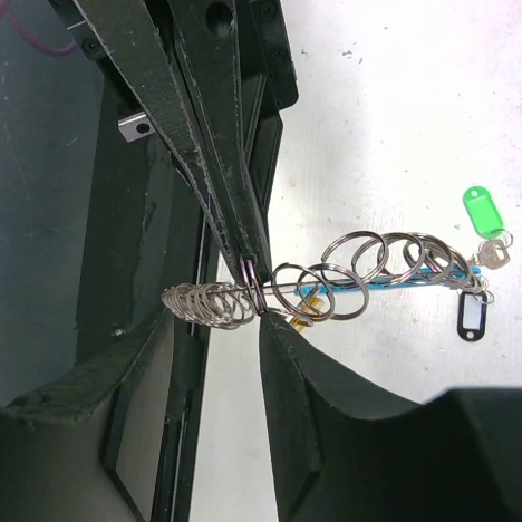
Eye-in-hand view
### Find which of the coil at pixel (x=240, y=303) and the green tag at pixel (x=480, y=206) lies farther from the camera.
green tag

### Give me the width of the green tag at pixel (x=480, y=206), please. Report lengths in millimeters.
23

